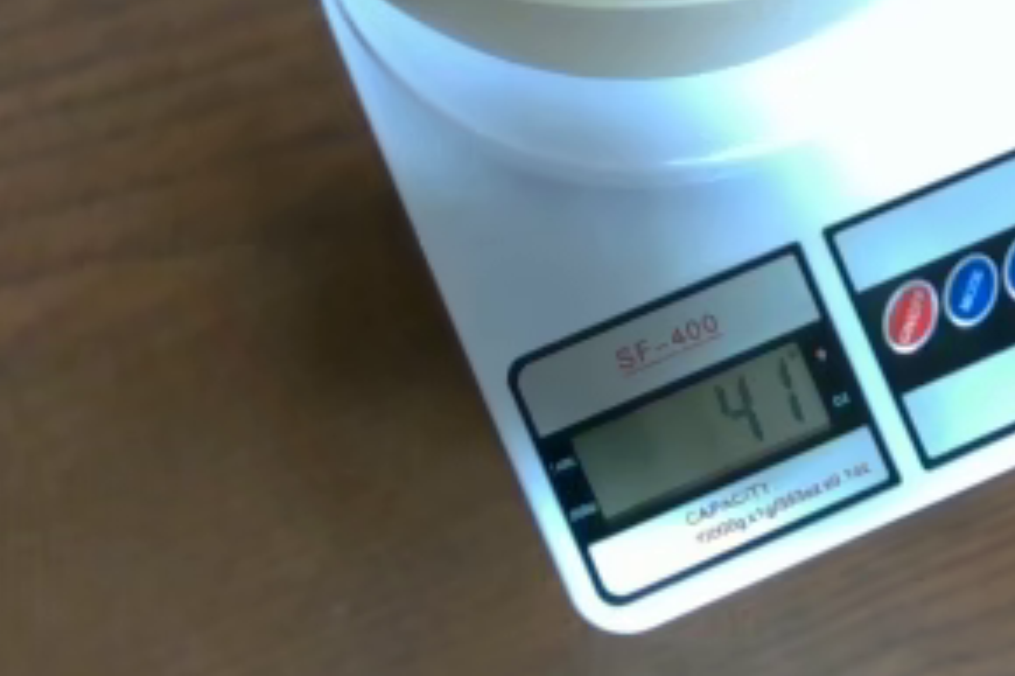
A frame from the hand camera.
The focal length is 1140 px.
**Question:** Is the display's width under 3 cm?
[1] No
[2] Yes
**Answer:** [2] Yes

**Question:** Could you check which is nearer to the camera, the display or the bowl?
[1] the bowl
[2] the display
**Answer:** [1] the bowl

**Question:** What's the distance from my viewpoint to the white scale?
[1] 40.2 cm
[2] 14.8 cm
[3] 24.4 cm
[4] 8.9 cm
**Answer:** [3] 24.4 cm

